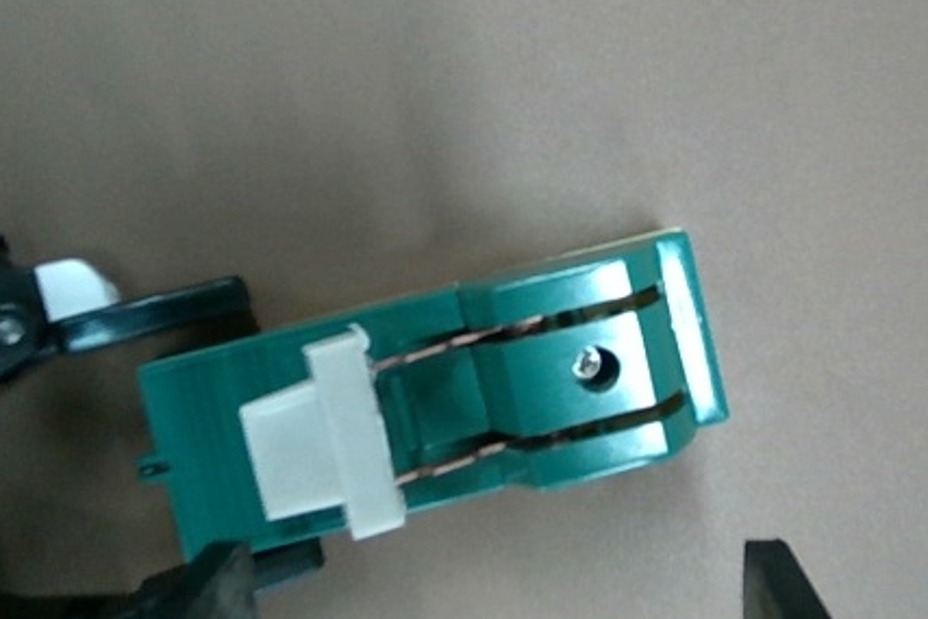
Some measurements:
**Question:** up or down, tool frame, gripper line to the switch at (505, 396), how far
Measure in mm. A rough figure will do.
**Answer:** up by 35

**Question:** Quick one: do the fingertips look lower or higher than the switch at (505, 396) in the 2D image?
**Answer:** lower

